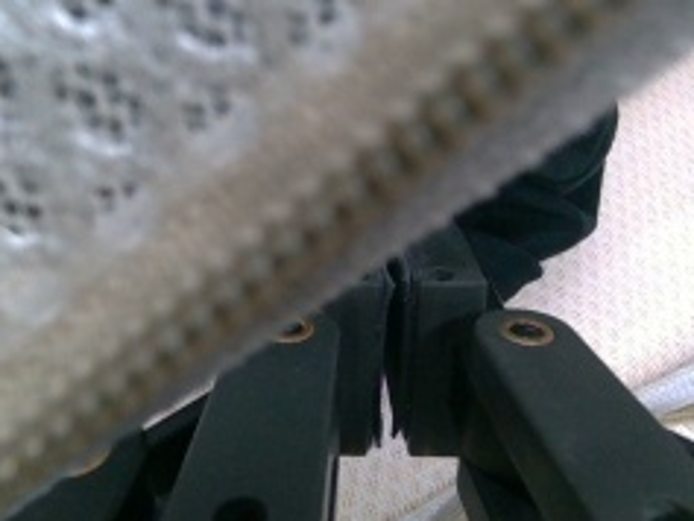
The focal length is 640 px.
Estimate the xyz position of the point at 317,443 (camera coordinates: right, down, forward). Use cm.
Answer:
(-0.3, 1.7, 6.0)

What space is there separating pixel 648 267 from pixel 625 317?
15 mm

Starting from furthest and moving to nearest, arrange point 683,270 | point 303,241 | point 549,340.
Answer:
point 683,270 → point 549,340 → point 303,241

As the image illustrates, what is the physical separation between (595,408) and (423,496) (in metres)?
0.065

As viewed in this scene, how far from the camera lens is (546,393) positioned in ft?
0.217

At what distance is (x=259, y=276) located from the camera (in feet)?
0.154

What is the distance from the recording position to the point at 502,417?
0.226ft

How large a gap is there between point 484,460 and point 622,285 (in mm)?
83

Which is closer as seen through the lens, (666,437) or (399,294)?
(666,437)

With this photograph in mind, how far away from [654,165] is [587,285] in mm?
40

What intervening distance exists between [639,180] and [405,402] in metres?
0.100

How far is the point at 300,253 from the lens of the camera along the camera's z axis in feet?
0.152

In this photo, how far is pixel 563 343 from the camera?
0.245ft

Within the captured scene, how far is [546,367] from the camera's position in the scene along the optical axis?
0.231 feet

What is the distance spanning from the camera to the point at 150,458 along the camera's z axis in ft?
0.209

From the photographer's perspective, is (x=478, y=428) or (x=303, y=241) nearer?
(x=303, y=241)

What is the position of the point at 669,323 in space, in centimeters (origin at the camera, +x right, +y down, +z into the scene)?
(7.1, 1.4, 14.3)

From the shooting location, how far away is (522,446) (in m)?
0.064

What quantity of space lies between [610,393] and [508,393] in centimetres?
1.0

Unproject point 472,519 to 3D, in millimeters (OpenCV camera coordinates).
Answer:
(16, 32, 80)

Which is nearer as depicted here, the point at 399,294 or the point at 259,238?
the point at 259,238

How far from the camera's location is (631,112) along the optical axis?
16.5 centimetres

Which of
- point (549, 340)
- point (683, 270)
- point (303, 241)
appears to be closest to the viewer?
point (303, 241)
